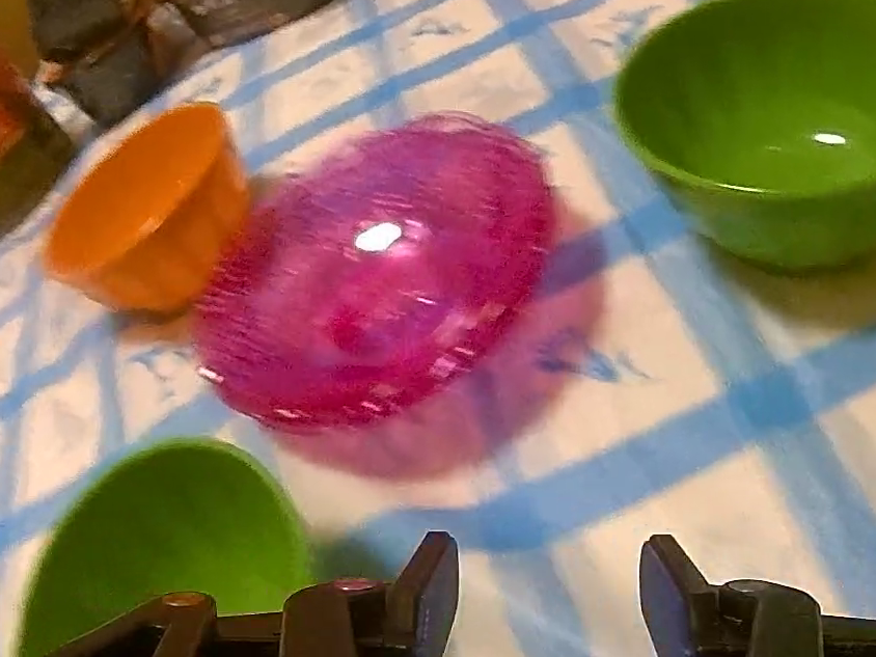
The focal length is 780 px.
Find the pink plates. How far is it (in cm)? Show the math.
Location: (385, 271)
Endpoints: (228, 405), (528, 145)
Size in pixels = √((528 - 228)² + (405 - 145)²) = 397 px
Physical size ≈ 18.2 cm
Depth = focal length × physical size / size in pixels = 780 × 18.2 / 397 = 35.8 cm
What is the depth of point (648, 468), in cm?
29.5
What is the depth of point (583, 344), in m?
0.34
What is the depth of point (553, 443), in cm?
31.5
